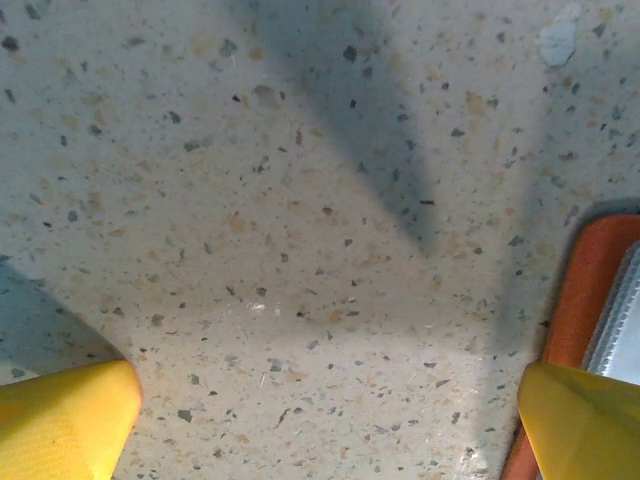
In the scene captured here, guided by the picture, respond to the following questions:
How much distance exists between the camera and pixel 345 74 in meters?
0.07

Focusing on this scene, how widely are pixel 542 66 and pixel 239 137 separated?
2.37 inches

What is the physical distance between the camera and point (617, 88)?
78 mm

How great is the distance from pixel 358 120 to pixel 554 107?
0.04 meters

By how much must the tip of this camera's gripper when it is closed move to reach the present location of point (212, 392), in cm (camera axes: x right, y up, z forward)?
(-2.8, -0.4, 0.3)

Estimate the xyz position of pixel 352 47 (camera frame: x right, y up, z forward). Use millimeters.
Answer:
(6, 35, 70)

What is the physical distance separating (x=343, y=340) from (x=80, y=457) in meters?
0.06

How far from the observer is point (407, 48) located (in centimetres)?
7.1

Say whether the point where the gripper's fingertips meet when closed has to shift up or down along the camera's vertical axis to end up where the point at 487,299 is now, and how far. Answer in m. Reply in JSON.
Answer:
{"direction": "up", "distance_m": 0.020}

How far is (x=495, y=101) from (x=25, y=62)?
3.36 inches

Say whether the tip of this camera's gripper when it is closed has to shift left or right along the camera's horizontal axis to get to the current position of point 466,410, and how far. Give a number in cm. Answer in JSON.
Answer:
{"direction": "right", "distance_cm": 4.0}

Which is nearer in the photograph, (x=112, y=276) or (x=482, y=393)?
(x=112, y=276)

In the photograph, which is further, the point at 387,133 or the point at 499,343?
the point at 499,343

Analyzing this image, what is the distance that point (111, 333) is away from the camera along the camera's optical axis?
0.09 m

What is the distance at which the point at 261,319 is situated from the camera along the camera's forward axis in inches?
3.53

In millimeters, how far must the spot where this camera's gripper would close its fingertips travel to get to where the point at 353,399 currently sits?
14

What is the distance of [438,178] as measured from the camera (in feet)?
0.27

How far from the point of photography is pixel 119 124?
71 mm

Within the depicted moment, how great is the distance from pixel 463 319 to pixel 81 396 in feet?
0.28

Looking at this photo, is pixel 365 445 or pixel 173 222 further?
pixel 365 445

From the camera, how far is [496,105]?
77mm

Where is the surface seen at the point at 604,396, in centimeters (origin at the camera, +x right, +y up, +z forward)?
(5.3, -2.9, 7.1)

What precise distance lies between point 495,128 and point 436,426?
0.08 m

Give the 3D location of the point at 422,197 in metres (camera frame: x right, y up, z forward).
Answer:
(0.022, 0.009, 0.082)

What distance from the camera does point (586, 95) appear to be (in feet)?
0.26
